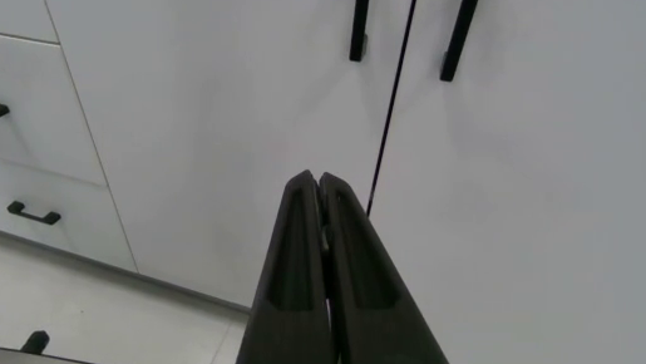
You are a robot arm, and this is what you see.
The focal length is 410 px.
### For this image, is the camera closer to point column 479, row 54 or not, when compared with point column 591, row 260? Answer yes or no.
Yes

### Judge whether the doors located at column 267, row 84 lies more than 20 centimetres away from the camera. Answer yes or no.
Yes

### Looking from the camera, how much further away is point column 526, row 353 than point column 272, row 98? No need to be exact.
Something like 13 centimetres.

### Point column 597, row 14 nearer to the lens than point column 457, row 220? Answer yes or no.
Yes

### How far does the camera sit from point column 210, row 227? No need to be exact.
59 centimetres, roughly.

### Compute the norm of the vector from point column 526, row 353 to the doors located at column 267, row 84. No need to be exact.
Roughly 49 centimetres.

